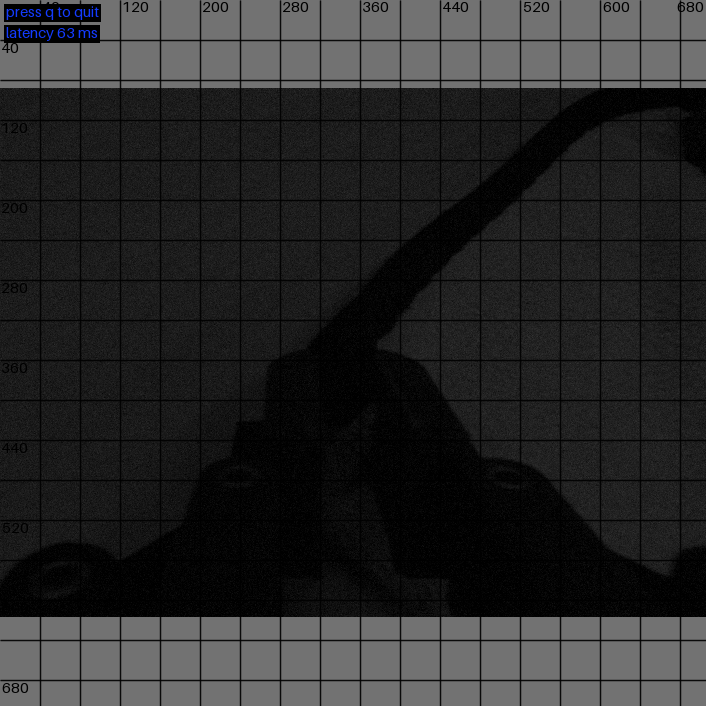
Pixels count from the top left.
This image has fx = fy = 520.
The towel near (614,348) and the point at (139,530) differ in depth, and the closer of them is the point at (139,530).
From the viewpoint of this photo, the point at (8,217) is 5 inches away.
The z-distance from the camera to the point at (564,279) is 5 inches.
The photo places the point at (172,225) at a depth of 5 inches.
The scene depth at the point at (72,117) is 6 inches.
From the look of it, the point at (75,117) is 6 inches from the camera.
